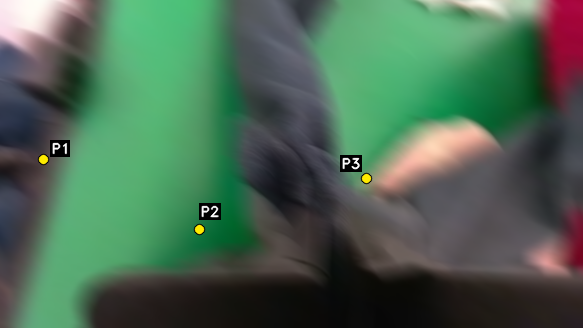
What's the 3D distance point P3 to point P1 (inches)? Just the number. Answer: 14
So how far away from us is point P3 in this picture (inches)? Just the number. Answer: 15
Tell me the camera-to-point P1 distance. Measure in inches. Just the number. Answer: 11
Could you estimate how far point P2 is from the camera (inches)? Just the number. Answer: 12
